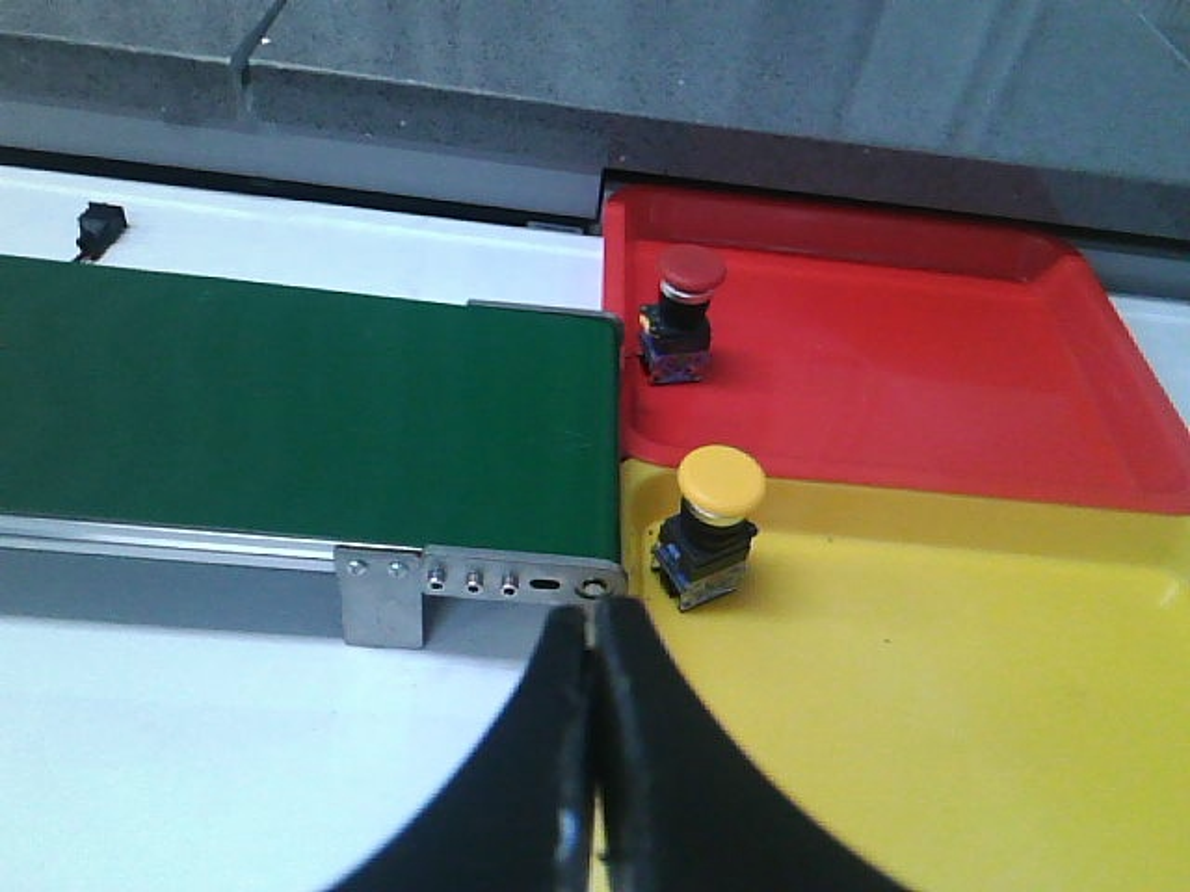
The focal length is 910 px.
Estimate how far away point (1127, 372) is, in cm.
53.8
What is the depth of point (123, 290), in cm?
43.2
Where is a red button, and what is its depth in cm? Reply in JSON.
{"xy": [692, 268], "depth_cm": 48.5}
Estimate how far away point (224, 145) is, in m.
0.599
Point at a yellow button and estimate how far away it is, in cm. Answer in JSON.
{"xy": [720, 478], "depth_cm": 38.4}
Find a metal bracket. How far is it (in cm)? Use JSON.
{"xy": [385, 584], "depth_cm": 36.4}
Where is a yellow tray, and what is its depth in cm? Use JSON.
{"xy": [952, 669], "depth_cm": 41.8}
